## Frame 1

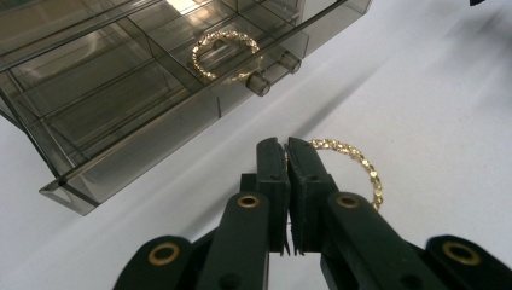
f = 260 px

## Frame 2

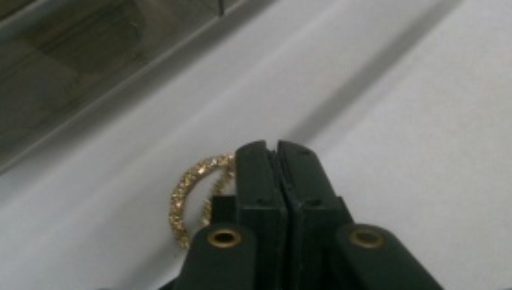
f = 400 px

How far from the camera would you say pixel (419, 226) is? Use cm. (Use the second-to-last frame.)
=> approximately 18.4 cm
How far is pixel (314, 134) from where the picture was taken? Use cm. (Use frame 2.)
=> approximately 16.6 cm
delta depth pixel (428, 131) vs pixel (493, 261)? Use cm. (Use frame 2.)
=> approximately 2.6 cm
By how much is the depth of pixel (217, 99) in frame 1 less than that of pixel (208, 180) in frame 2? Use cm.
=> 2.6 cm
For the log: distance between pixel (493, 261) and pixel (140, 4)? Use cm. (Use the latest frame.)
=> approximately 13.9 cm
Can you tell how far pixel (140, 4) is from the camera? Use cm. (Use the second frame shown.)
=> approximately 7.8 cm
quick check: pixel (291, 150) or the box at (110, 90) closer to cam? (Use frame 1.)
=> pixel (291, 150)
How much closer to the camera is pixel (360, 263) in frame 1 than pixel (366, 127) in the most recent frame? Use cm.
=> 11.5 cm
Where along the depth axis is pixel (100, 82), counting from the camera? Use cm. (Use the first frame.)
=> approximately 15.2 cm
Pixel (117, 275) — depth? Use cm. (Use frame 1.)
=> approximately 16.6 cm
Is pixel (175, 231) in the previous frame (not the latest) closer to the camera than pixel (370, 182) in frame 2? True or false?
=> false
